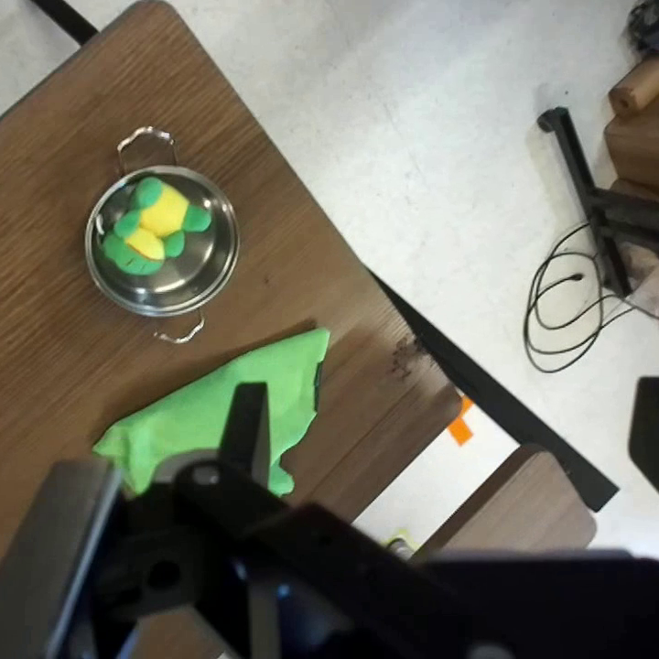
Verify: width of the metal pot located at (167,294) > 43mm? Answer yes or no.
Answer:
yes
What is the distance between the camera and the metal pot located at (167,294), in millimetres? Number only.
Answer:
457
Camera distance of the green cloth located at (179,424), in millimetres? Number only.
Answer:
481
